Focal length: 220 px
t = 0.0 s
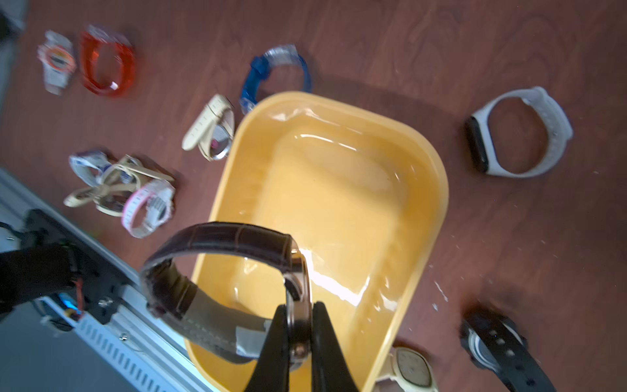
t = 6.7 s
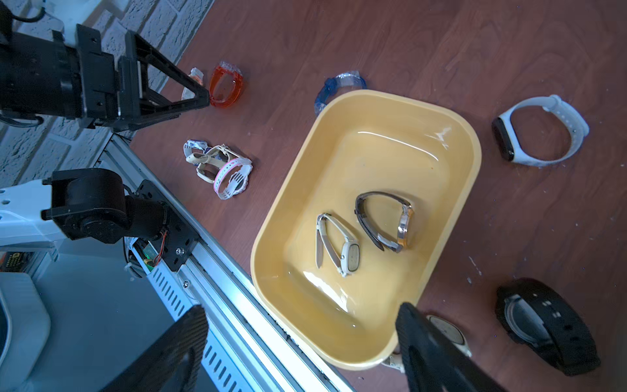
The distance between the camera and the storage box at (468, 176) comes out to 7 in.
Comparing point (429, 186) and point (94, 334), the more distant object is point (94, 334).
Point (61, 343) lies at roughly 16 in from the camera.
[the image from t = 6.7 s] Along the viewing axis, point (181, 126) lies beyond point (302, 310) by 7 in.
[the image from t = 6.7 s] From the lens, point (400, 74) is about 12 in away.
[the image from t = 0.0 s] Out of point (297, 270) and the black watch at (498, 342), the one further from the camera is the black watch at (498, 342).
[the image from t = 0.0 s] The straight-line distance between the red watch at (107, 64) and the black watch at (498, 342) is 19 in.
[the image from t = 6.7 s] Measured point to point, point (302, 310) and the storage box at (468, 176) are 8 in apart.
